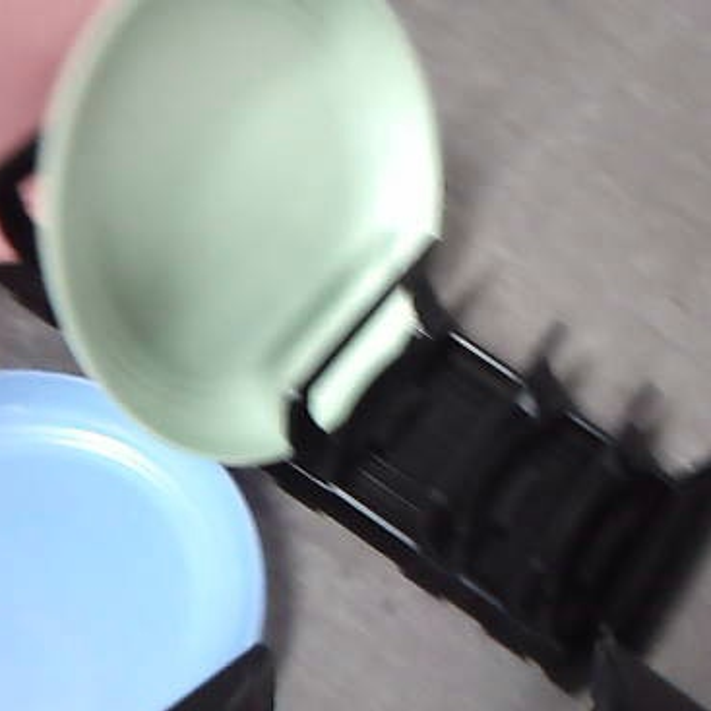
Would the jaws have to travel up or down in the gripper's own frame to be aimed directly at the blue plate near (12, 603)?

down

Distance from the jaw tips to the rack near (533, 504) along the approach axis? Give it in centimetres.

27.4 centimetres

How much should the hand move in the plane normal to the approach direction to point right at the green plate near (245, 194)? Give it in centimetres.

7.8 centimetres left, then 4.4 centimetres up

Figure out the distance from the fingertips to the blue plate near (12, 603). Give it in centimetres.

29.7 centimetres

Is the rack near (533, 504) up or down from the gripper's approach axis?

down

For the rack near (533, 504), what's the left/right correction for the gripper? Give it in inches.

1.9 inches right

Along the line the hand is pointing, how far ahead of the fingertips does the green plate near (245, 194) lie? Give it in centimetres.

27.7 centimetres

